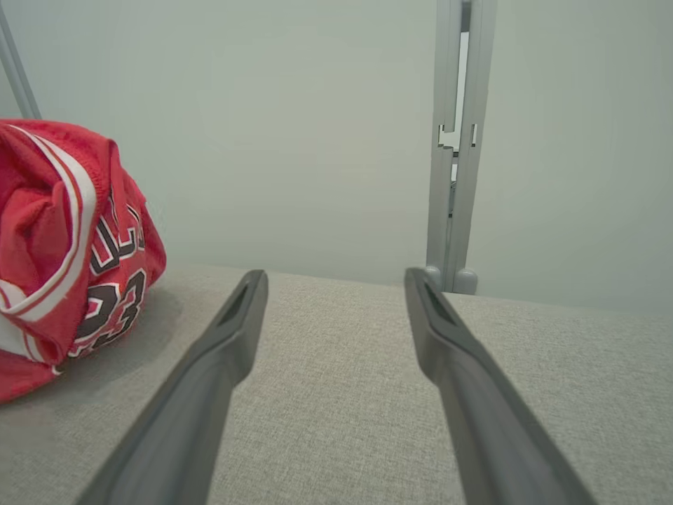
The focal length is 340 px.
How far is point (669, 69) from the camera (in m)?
0.406
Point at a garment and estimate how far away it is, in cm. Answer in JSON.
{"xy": [23, 293], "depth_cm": 21.7}
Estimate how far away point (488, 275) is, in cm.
60.9
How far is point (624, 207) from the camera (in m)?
0.486
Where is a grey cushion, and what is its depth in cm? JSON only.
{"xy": [643, 388], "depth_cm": 22.6}
